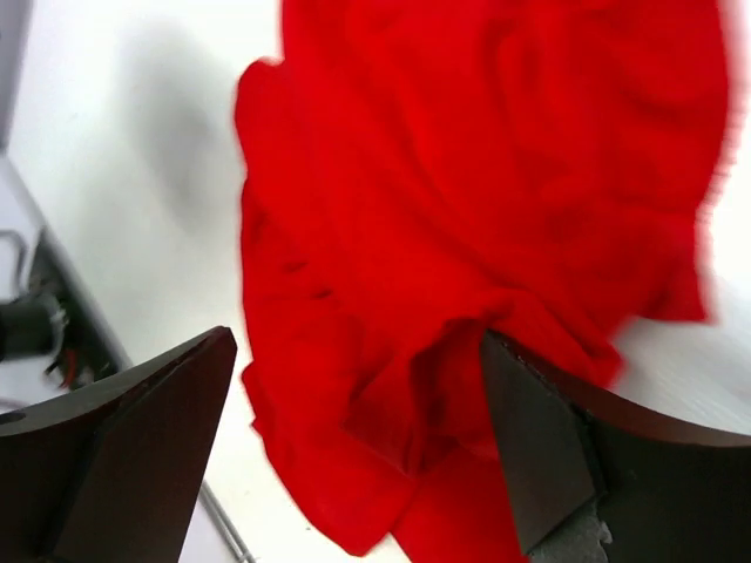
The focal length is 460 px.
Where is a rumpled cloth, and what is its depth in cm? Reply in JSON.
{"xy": [469, 176], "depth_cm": 20.1}
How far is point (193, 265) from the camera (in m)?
0.34
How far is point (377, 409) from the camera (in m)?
0.23
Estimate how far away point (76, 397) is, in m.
0.09
